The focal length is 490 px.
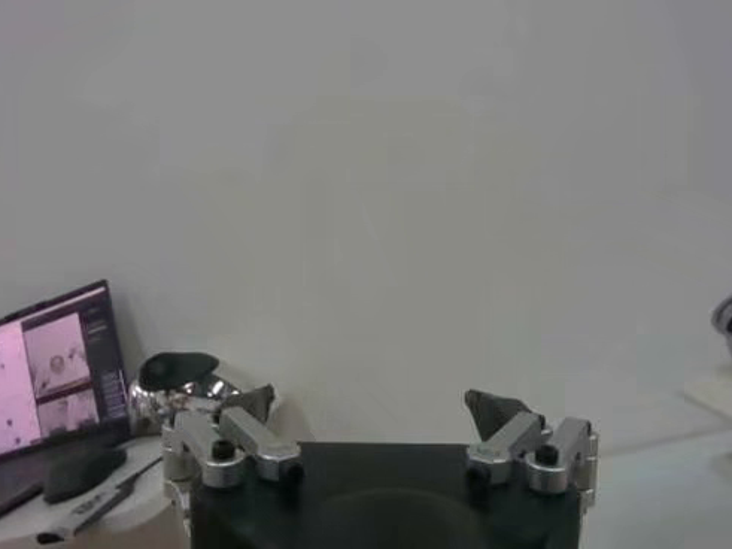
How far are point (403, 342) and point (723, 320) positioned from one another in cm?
40.9

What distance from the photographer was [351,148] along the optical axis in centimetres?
72.2

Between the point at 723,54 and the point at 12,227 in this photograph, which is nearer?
the point at 723,54

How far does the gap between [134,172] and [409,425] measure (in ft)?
2.00

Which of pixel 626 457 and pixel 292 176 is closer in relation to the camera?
pixel 626 457

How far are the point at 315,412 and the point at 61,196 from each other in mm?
593

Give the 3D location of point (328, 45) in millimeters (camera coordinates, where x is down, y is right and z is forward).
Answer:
(-337, -55, 720)

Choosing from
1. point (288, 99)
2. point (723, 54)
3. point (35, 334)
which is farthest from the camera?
point (35, 334)

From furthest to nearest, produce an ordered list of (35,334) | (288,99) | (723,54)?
(35,334) > (288,99) > (723,54)

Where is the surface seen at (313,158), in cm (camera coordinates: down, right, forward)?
(-17.4, -7.9, 73.7)

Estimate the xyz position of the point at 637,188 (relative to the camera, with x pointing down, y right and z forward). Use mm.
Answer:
(-110, 347, 634)

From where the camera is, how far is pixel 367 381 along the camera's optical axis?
0.74 m

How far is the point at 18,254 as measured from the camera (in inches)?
35.10

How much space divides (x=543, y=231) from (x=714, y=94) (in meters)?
0.26

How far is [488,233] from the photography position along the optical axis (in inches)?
26.88

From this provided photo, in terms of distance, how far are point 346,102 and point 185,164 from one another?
0.29 meters

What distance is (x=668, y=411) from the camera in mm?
642

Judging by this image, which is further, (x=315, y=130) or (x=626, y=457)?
(x=315, y=130)

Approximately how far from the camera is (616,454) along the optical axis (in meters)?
0.65

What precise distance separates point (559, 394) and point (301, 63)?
0.60 meters

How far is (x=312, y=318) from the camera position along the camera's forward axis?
0.75 m

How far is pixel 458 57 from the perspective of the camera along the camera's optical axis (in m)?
0.68

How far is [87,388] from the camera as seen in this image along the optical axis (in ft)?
2.71
